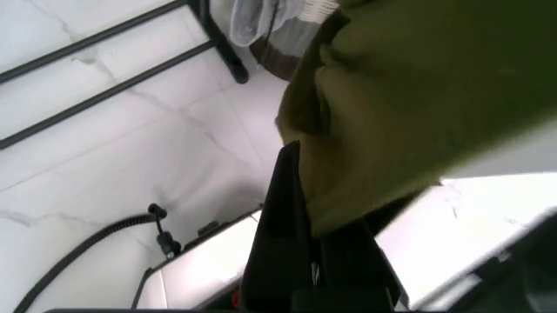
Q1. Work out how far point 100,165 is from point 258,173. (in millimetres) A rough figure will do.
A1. The Euclidean distance from point 100,165 to point 258,173 measures 406 mm.

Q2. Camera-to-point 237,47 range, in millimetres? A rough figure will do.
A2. The photo places point 237,47 at a depth of 819 mm.

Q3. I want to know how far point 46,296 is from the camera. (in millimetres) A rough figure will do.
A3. The range from the camera to point 46,296 is 644 mm.

